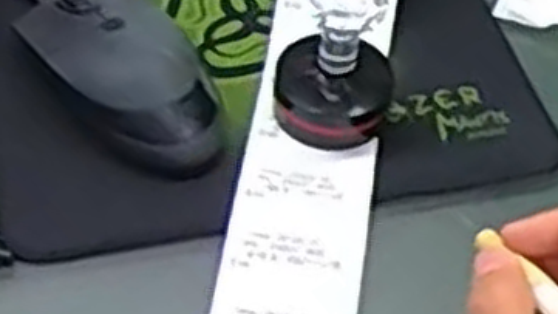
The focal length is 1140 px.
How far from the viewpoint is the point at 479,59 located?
21.83 inches

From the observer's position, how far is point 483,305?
379mm

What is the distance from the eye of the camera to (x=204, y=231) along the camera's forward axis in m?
0.474

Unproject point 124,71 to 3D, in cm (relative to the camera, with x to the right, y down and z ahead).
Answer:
(-6.7, -3.7, 49.7)

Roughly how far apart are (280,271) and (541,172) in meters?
0.138

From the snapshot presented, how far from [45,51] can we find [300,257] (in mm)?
148

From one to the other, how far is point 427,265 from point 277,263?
6.6 centimetres

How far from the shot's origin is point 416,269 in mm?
482

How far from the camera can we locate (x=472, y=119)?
534mm

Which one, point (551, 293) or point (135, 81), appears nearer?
point (551, 293)

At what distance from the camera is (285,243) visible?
1.549ft

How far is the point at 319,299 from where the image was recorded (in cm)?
45.6

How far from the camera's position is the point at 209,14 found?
0.575 meters

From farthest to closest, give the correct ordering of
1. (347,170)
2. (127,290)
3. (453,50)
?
(453,50) > (347,170) > (127,290)

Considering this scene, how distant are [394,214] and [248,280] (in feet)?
0.248

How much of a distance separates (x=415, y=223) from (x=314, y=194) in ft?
0.149

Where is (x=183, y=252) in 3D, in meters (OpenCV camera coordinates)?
(-0.039, 0.039, 0.468)

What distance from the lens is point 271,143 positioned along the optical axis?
1.697 feet

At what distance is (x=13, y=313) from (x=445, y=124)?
0.213 meters

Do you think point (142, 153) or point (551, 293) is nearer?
point (551, 293)

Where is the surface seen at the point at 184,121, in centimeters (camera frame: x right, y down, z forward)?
(-4.1, -1.5, 49.8)

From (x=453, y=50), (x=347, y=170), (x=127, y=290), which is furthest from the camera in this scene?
(x=453, y=50)

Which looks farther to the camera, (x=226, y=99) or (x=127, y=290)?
(x=226, y=99)
